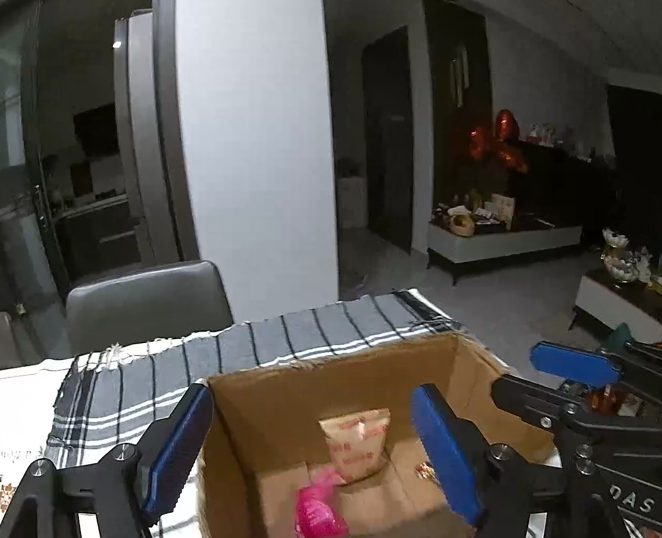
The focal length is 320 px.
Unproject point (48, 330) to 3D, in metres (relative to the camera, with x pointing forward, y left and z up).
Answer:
(1.166, 1.463, -0.274)

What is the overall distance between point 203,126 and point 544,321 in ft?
7.288

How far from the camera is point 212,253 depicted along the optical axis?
127.5 centimetres

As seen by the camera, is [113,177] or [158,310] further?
[113,177]

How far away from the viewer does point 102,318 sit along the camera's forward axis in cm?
52.9

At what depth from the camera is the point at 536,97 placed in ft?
7.837

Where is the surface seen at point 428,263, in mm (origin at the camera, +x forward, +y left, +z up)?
(2645, -826, 59)

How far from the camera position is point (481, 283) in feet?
7.630

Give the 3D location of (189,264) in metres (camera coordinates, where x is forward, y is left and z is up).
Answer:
(0.611, 0.287, 0.013)

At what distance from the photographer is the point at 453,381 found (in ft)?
0.952

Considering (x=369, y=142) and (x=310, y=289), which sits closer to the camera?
(x=310, y=289)

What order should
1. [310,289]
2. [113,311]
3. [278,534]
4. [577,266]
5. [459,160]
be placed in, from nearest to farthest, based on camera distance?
[278,534] → [113,311] → [310,289] → [459,160] → [577,266]

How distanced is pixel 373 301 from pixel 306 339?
17.1cm

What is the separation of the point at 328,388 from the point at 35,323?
176.4cm

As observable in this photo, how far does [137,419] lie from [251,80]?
1186mm

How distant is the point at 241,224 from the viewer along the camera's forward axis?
4.180 ft

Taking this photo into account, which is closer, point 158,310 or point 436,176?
point 158,310

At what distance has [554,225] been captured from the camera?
101.84 inches

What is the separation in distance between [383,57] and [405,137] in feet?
2.917

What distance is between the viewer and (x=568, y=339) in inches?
62.92

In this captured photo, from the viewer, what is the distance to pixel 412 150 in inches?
101.62

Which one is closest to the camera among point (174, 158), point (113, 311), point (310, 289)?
point (113, 311)

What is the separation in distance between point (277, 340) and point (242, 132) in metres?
0.925
